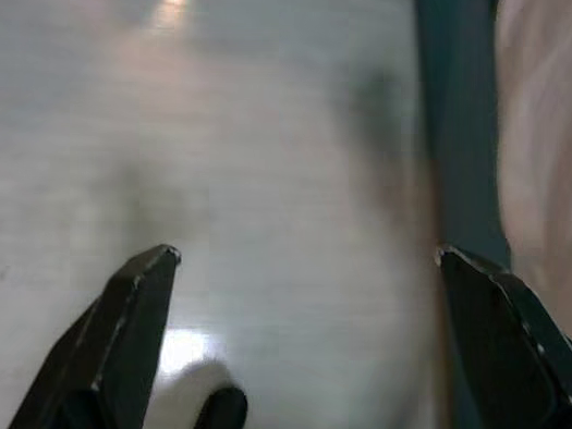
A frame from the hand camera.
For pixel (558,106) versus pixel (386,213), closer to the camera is pixel (558,106).
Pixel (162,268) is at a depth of 10.0 centimeters.
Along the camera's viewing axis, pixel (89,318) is 7.8 centimeters out.
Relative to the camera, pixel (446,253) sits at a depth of 11.4 centimeters.
